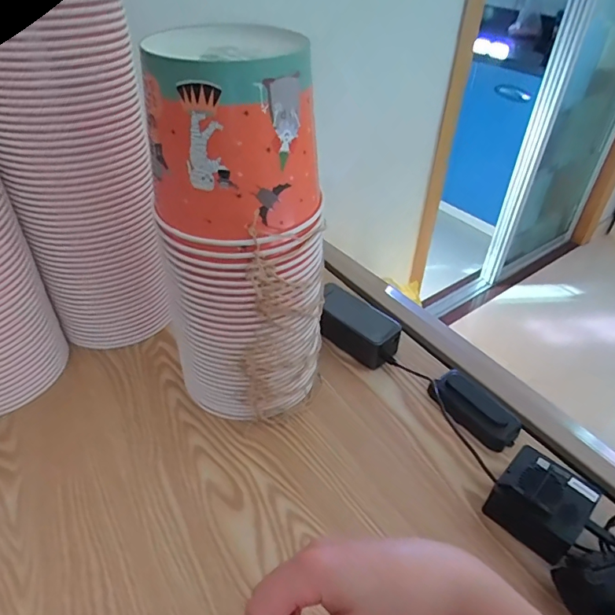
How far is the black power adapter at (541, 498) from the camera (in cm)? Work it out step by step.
Edges: (499, 477), (581, 532)
Actual size ≈ 9.5 cm
Apparent size = √((581 − 499)² + (532 − 477)²) = 99 px
Focal length ≈ 470 px
Depth = focal length × actual size / apparent size = 470 × 9.5 / 99 = 45.1 cm
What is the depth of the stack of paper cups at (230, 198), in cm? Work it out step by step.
Edges: (222, 24), (252, 419)
Actual size ≈ 39.4 cm
Apparent size = √((252 − 222)² + (419 − 24)²) = 396 px
Depth = focal length × actual size / apparent size = 470 × 39.4 / 396 = 46.8 cm
